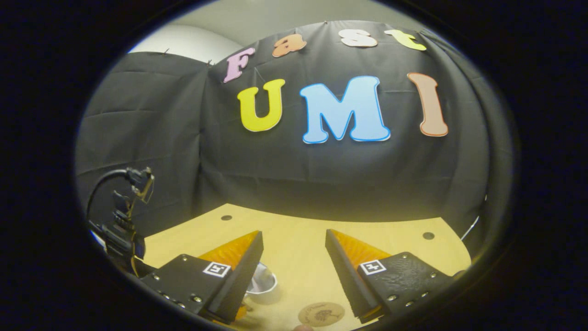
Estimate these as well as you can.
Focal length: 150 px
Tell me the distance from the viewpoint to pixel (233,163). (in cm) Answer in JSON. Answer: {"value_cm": 84.2}
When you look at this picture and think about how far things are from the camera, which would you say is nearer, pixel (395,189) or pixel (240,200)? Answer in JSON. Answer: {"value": "pixel (395,189)"}
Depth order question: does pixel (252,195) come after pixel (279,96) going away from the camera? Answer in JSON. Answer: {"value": true}
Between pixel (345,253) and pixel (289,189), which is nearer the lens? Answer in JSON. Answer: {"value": "pixel (345,253)"}
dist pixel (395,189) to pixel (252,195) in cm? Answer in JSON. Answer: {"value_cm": 72.4}
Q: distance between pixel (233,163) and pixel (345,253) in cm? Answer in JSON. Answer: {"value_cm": 86.3}
